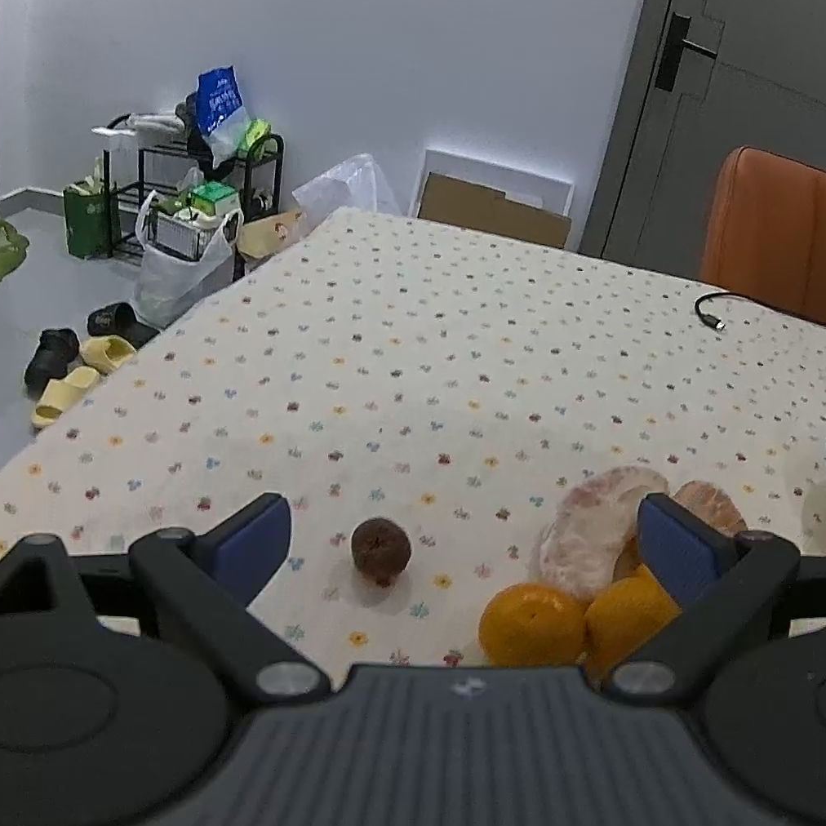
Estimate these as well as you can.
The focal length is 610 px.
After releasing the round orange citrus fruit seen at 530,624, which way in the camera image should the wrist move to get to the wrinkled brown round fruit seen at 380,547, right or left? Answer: left
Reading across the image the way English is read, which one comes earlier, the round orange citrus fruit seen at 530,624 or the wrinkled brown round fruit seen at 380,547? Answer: the wrinkled brown round fruit
